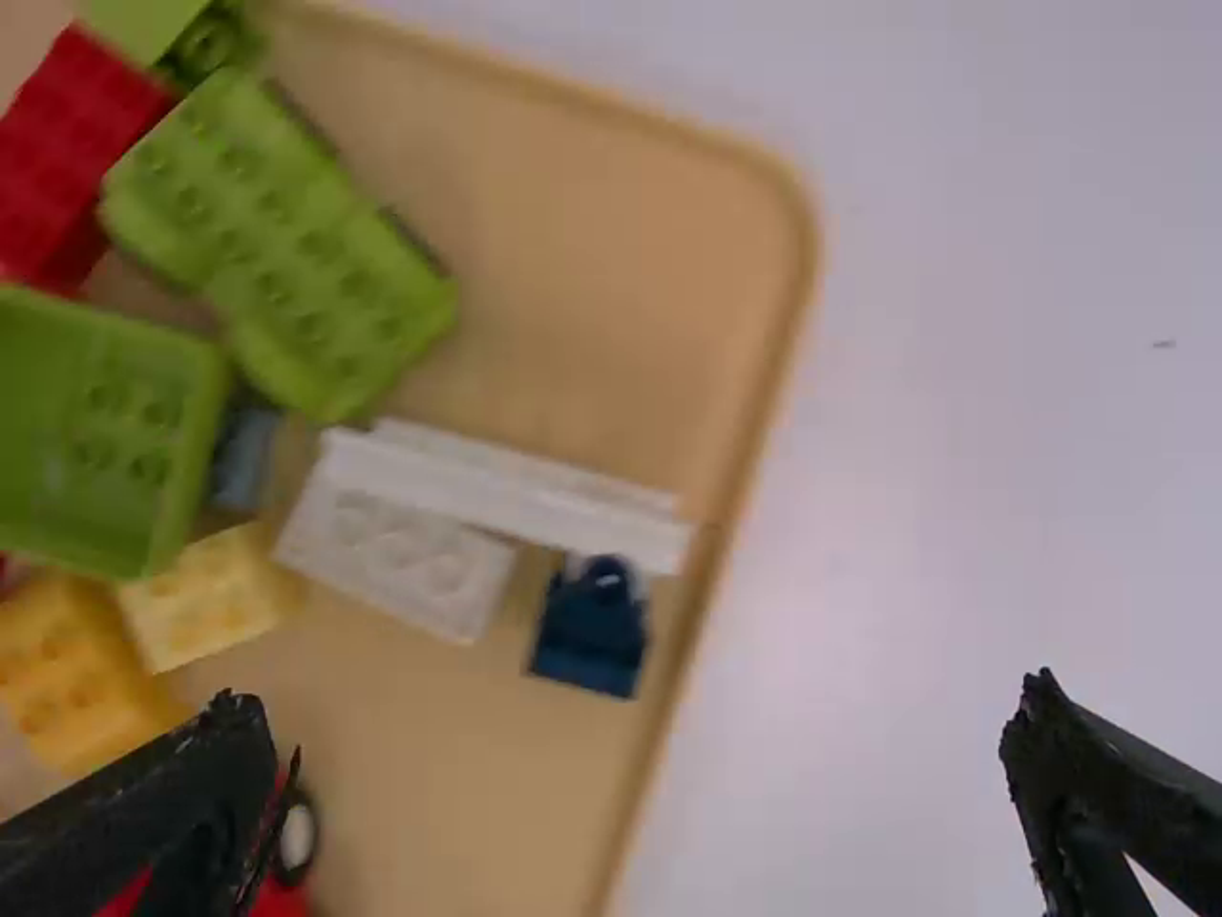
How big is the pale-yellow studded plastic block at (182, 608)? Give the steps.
Real size ≈ 4.3 cm
Edges: (133, 632), (273, 567)
Apparent size = √((273 − 133)² + (632 − 567)²) = 154 px
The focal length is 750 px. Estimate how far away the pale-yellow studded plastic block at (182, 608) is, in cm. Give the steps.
Depth = focal length × real size ÷ apparent size = 750 × 4.3 ÷ 154 = 20.9 cm
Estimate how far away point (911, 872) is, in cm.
24.7
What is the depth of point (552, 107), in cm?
22.3
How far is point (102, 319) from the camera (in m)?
0.18
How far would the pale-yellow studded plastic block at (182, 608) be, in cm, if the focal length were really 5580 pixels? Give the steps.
Depth = focal length × real size ÷ apparent size = 5580 × 4.3 ÷ 154 = 155.8 cm
